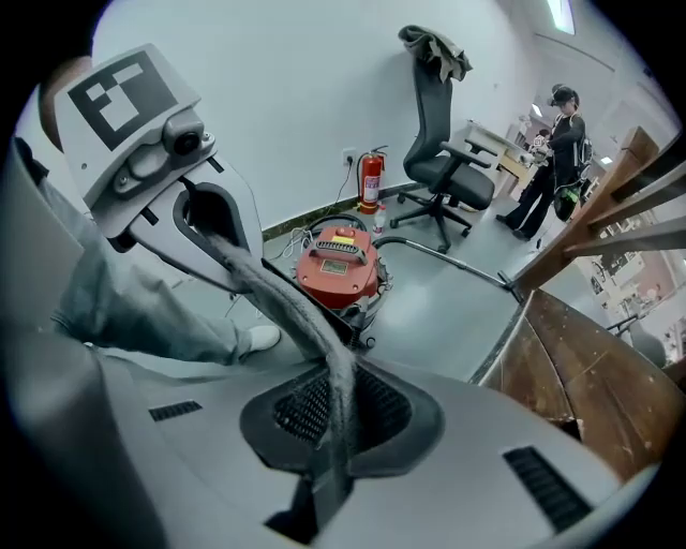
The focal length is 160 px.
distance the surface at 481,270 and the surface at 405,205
32.3 inches.
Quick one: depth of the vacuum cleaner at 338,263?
16.4 inches.
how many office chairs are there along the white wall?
just one
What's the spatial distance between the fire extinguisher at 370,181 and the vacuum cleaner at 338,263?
34.3 inches.
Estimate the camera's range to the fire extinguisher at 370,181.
39.8 inches.
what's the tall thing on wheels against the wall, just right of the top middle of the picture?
it's a black office chair with some clothing draped over the top.
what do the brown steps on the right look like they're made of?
they look like they're made of wood.
